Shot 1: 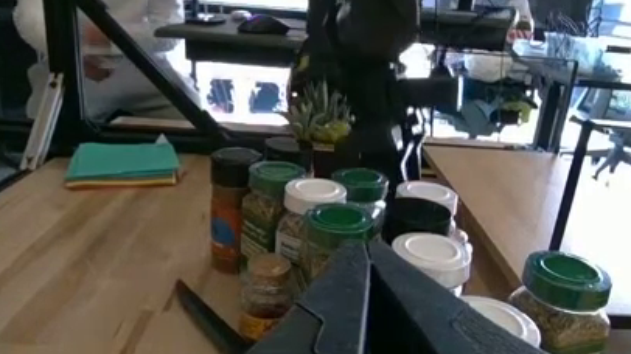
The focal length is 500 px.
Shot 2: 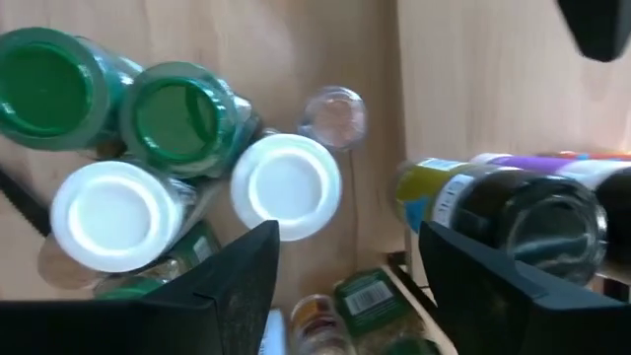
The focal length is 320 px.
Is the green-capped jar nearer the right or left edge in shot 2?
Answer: left
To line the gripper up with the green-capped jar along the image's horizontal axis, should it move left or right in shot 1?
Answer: right
